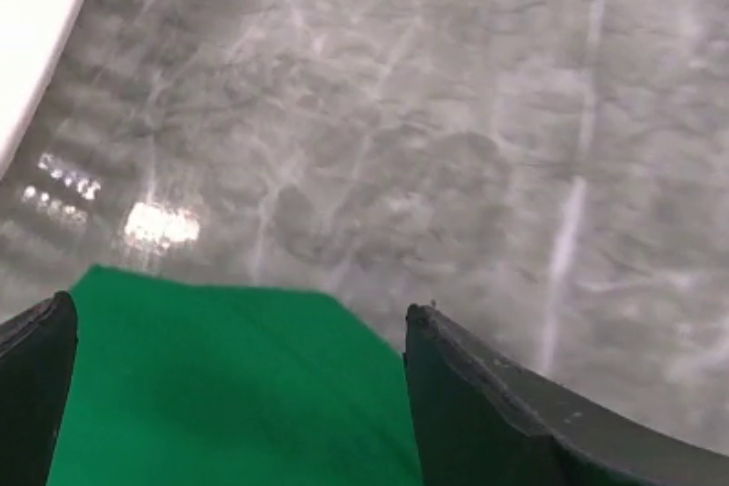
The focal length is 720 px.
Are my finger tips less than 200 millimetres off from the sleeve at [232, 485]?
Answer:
yes
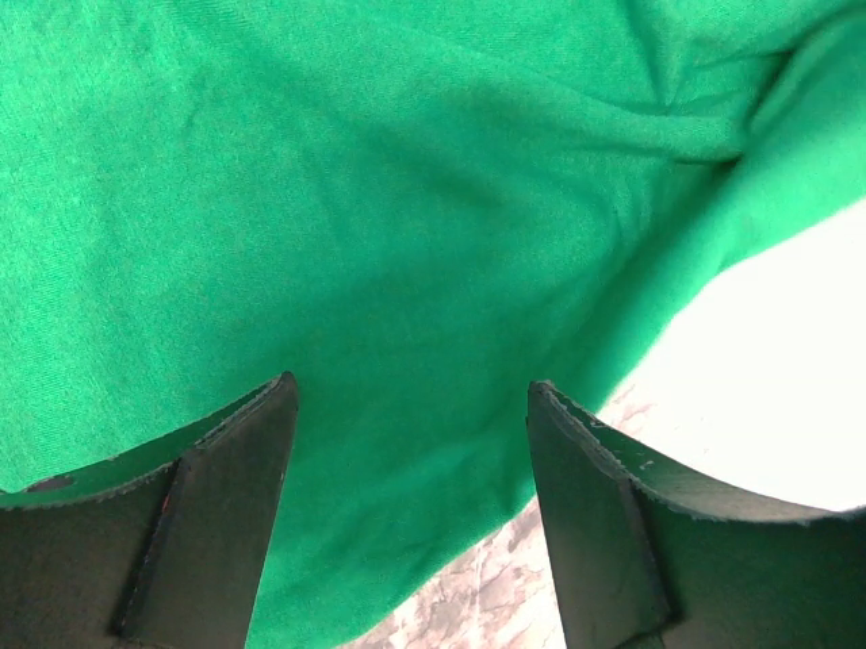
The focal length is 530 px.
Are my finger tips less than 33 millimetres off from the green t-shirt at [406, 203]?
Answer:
no
